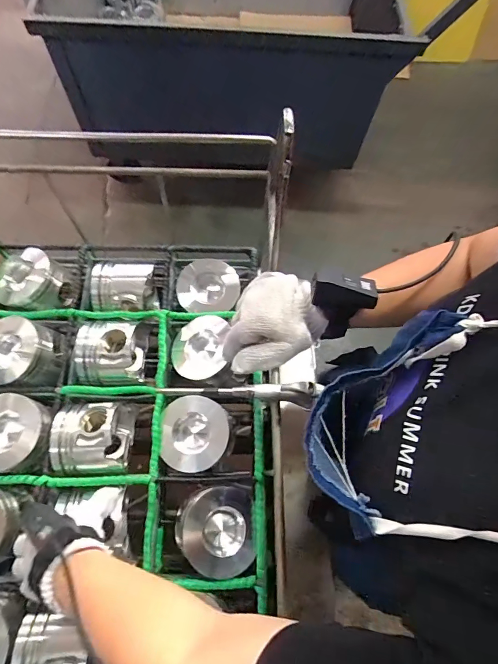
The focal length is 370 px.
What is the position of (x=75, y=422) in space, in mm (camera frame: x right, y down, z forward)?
(-261, 137, 560)

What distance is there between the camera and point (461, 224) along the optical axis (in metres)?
1.911

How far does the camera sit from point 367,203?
178.7cm

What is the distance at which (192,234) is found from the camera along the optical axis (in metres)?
1.729

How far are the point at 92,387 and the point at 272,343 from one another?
0.322 metres

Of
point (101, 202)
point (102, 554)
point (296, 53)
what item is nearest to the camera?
point (102, 554)

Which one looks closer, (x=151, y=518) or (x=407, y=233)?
(x=151, y=518)

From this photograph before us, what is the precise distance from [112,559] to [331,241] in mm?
1782

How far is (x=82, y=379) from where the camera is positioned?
589mm

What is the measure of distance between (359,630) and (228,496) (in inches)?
9.83

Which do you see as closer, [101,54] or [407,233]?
[101,54]

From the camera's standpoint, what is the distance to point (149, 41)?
3.519 feet

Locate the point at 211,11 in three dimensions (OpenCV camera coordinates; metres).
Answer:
(-0.190, -1.639, 1.897)

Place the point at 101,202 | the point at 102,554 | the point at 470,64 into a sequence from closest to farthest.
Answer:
the point at 102,554 < the point at 101,202 < the point at 470,64

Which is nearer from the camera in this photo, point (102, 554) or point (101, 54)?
point (102, 554)

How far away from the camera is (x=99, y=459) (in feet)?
1.791

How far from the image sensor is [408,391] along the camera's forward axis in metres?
0.282

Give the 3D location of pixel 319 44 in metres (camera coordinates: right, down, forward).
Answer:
(0.211, -0.855, 1.105)

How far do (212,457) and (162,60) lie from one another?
3.814 feet

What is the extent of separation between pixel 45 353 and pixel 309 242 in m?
1.510

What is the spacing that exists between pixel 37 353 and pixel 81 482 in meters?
0.226

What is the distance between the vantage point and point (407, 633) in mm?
500

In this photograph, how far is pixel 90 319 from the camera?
62.6 cm
